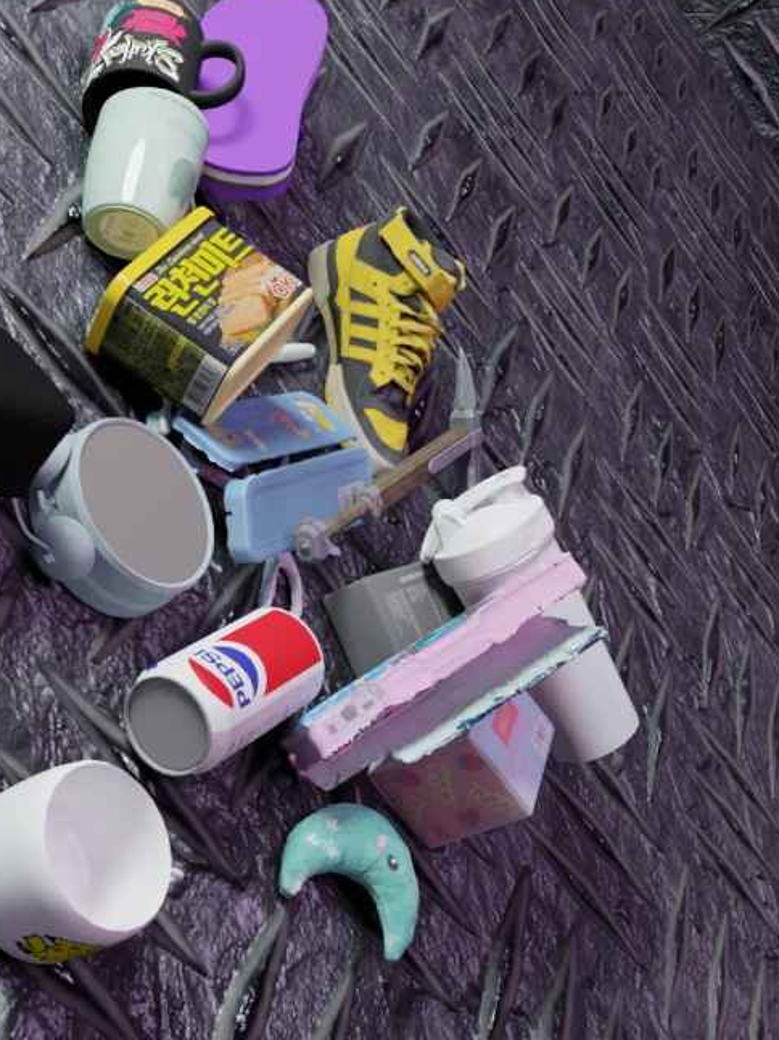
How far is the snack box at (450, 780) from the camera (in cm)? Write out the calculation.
Endpoints: (392, 808), (553, 726)
Real size ≈ 12.9 cm
Size in pixels = √((553 - 392)² + (808 - 726)²) = 181 px
Focal length ≈ 1480 px
Depth = focal length × real size / size in pixels = 1480 × 12.9 / 181 = 105.5 cm
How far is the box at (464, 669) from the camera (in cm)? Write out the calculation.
Endpoints: (292, 766), (583, 579)
Real size ≈ 23.2 cm
Size in pixels = √((583 - 292)² + (766 - 579)²) = 346 px
Depth = focal length × real size / size in pixels = 1480 × 23.2 / 346 = 99.2 cm
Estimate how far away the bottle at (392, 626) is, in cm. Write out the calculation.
Endpoints: (337, 639), (438, 578)
Real size ≈ 9.1 cm
Size in pixels = √((438 - 337)² + (639 - 578)²) = 118 px
Depth = focal length × real size / size in pixels = 1480 × 9.1 / 118 = 114.1 cm
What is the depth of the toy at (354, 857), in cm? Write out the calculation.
Endpoints: (288, 834), (418, 913)
Real size ≈ 9.9 cm
Size in pixels = √((418 - 288)² + (913 - 834)²) = 152 px
Depth = focal length × real size / size in pixels = 1480 × 9.9 / 152 = 96.4 cm
